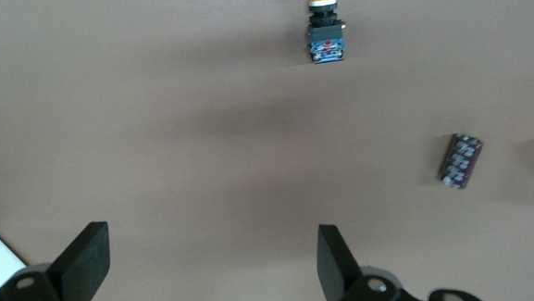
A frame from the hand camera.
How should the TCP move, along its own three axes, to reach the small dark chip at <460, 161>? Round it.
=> Shift 28cm to the right, 4cm down and 25cm forward.
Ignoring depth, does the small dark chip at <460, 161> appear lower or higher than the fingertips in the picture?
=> The small dark chip at <460, 161> is higher in the picture.
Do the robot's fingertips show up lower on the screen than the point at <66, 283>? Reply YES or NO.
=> NO.
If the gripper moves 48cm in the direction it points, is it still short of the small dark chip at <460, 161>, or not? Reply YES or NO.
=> NO
